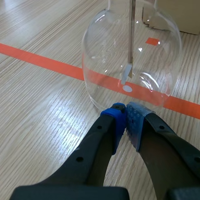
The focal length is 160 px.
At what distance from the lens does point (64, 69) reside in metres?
0.23

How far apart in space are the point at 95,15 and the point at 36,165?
285 millimetres

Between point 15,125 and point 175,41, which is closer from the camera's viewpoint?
point 15,125

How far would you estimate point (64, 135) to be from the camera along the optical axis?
0.564ft

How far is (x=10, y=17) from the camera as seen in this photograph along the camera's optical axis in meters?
0.35

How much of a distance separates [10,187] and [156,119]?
0.14 metres

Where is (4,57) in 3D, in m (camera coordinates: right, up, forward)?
(-0.148, 0.065, 0.264)

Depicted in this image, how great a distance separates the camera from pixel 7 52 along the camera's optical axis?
271 mm

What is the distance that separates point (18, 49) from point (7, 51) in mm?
19

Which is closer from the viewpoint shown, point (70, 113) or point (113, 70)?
point (70, 113)

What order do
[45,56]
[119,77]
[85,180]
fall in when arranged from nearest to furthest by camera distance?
1. [85,180]
2. [119,77]
3. [45,56]

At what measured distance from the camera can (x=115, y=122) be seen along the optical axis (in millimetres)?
125

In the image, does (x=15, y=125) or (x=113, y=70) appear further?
(x=113, y=70)

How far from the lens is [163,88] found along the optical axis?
0.20 metres

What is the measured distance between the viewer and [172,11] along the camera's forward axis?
25.3 cm

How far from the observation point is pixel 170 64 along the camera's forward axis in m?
0.22

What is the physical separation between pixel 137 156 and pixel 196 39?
8.60 inches

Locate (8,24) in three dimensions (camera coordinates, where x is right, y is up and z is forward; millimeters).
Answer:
(-177, 146, 330)

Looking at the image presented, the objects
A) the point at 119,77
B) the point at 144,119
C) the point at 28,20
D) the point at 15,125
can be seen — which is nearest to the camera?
the point at 144,119

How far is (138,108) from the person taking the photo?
132mm

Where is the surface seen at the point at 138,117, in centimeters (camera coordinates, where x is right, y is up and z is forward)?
(3.0, -1.3, 12.4)

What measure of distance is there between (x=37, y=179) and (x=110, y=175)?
0.214 ft

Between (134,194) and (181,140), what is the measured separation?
0.07 metres
